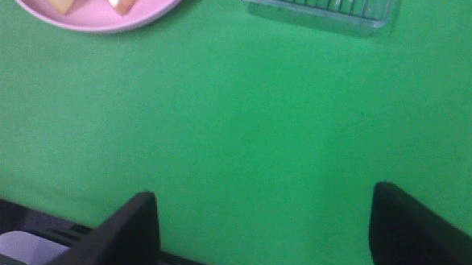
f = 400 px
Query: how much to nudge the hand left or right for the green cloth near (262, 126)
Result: right 0.9 centimetres
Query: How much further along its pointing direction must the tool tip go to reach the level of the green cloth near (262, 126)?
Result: 23.5 centimetres
